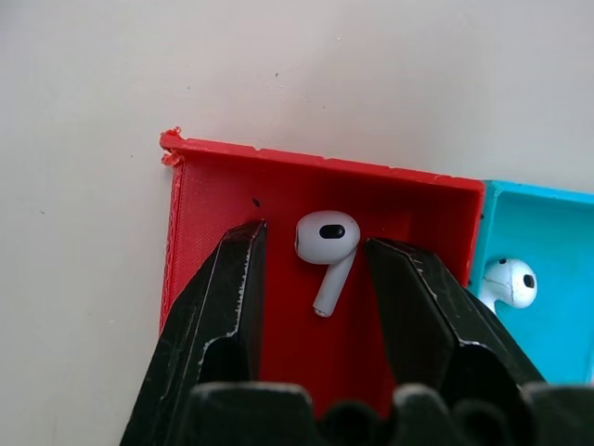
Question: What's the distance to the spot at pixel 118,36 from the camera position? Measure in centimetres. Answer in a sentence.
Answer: In this image, the depth of the spot at pixel 118,36 is roughly 9.8 centimetres.

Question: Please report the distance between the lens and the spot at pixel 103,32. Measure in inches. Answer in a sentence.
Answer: In this image, the depth of the spot at pixel 103,32 is roughly 3.8 inches.

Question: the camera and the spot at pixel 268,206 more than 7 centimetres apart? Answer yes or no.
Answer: yes

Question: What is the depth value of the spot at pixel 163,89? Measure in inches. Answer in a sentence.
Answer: The range from the camera to the spot at pixel 163,89 is 3.9 inches.

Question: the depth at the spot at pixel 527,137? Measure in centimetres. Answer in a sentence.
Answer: The spot at pixel 527,137 has a depth from the camera of 11.3 centimetres.

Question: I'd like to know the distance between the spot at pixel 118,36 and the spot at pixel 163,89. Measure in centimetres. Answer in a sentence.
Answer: distance from the spot at pixel 118,36 to the spot at pixel 163,89 is roughly 1.8 centimetres

